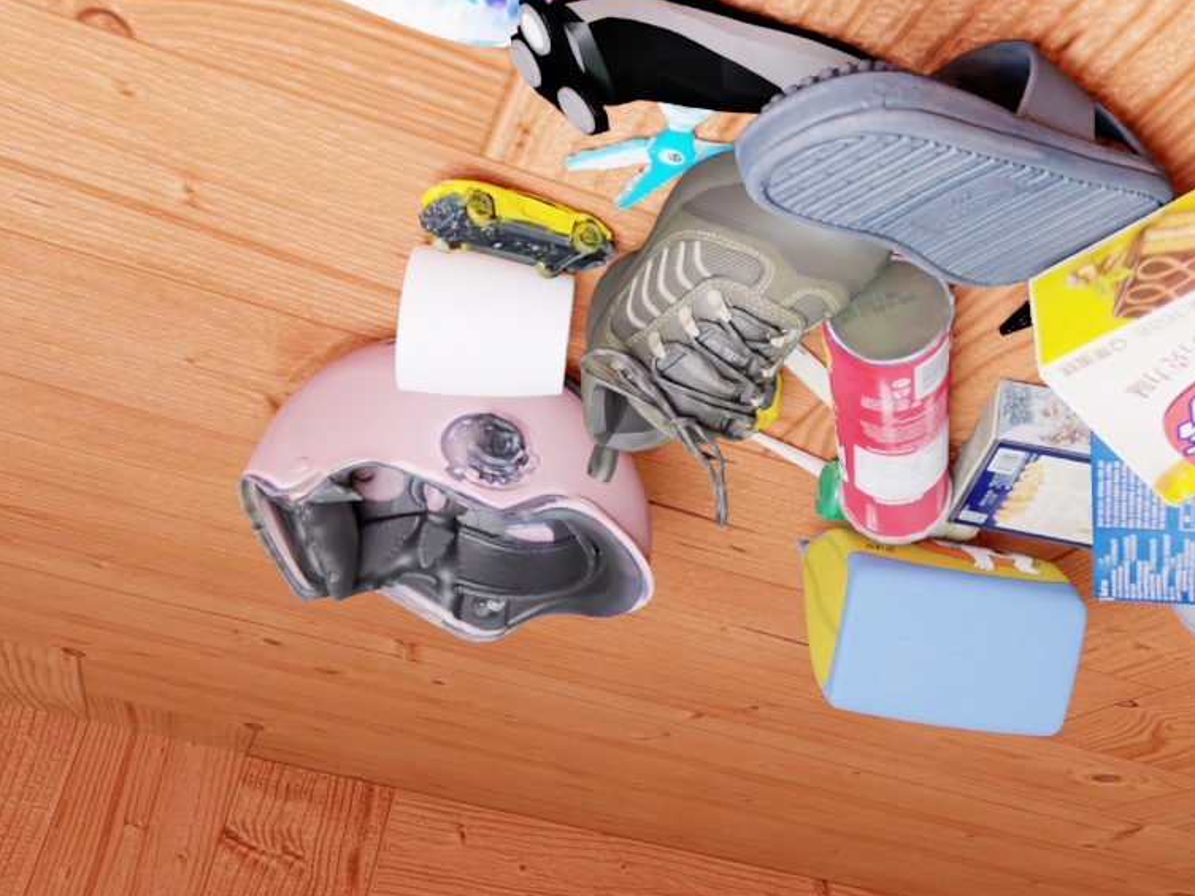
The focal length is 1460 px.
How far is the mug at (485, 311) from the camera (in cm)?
82.1
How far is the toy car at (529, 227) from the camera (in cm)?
75.4
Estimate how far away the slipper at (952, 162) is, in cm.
58.0
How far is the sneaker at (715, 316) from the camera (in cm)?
69.3
